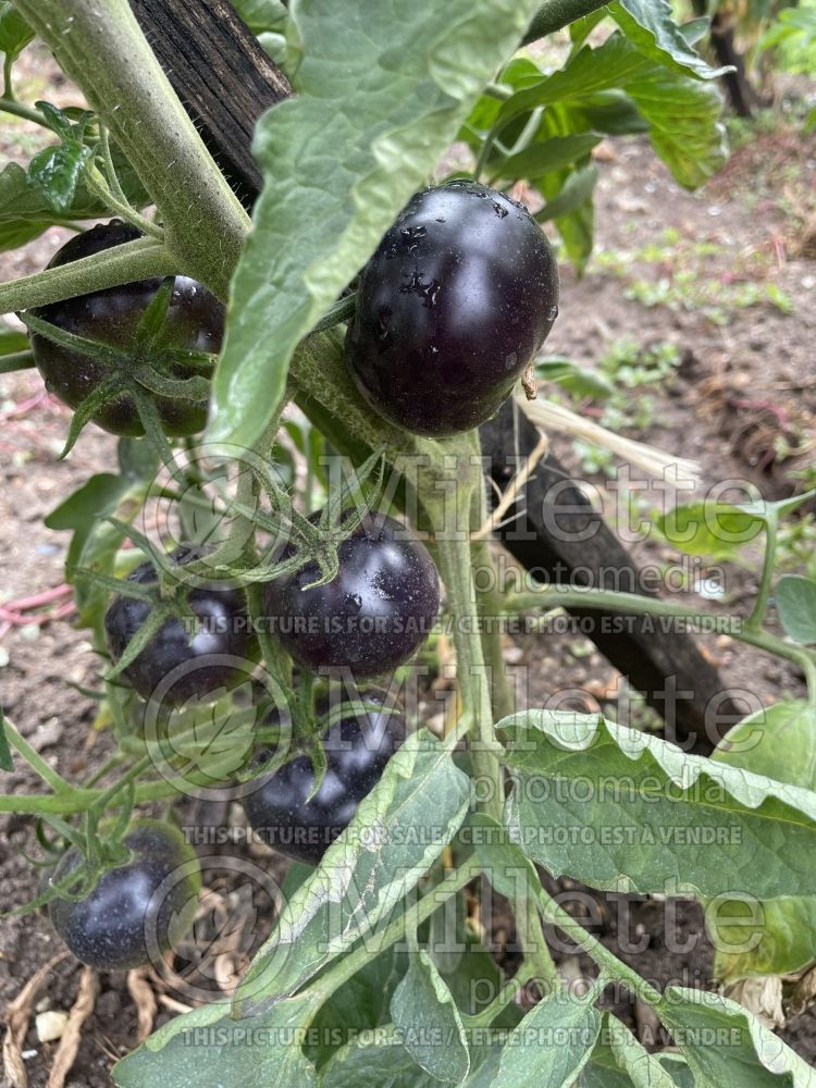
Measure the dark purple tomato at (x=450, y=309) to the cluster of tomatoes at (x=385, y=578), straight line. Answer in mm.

about 71 mm

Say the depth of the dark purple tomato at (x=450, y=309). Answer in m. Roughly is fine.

about 0.26 m

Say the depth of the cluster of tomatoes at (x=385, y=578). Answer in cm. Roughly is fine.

about 31 cm

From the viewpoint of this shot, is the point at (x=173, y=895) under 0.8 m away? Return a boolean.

true

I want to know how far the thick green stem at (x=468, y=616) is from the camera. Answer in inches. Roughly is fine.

about 13 in

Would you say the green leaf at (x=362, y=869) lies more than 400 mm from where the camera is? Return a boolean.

false

